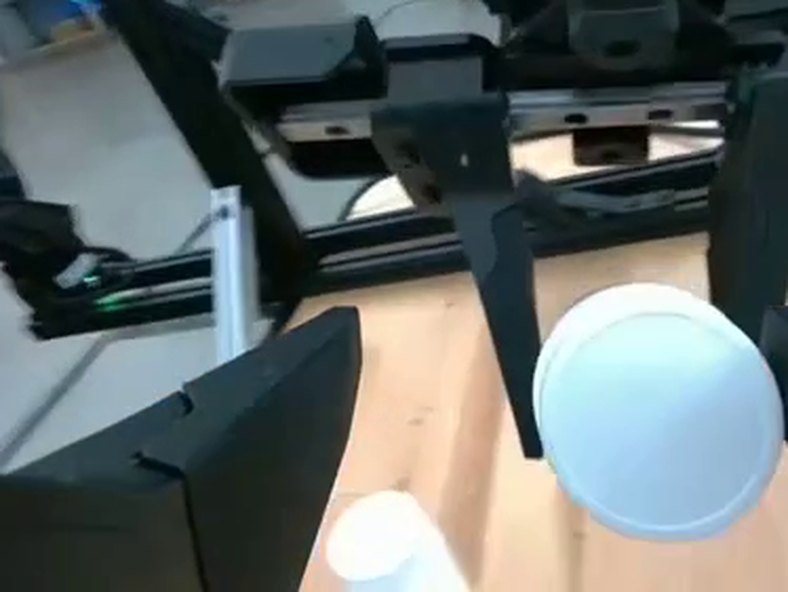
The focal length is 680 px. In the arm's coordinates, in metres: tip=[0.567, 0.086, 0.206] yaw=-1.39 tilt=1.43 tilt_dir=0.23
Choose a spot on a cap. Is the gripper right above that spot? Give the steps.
Cap: at (660, 407)
Spot straight below the gripper: (557, 330)
Offset right in the image ≈ 0.012 m
Offset up in the image ≈ -0.013 m
Image right, in the arm's axes = (cos(yaw), sin(yaw)) = (cos(-1.39), sin(-1.39)) = (0.180, -0.984)
Image up, in the arm's axes = (-sin(yaw), cos(yaw)) = (0.984, 0.180)
Move = offset right × image right + offset up × image up = 0.012 × (0.180, -0.984) + (-0.013) × (0.984, 0.180) = (-0.011, -0.014) m
Target = tip + move = (0.567, 0.086) + (-0.011, -0.014) = (0.556, 0.072) m
Length of the move = √((-0.011)² + (-0.014)²) = 0.018 m
Lined up (within 0.02 m)? 0.018 < 0.02, so yes
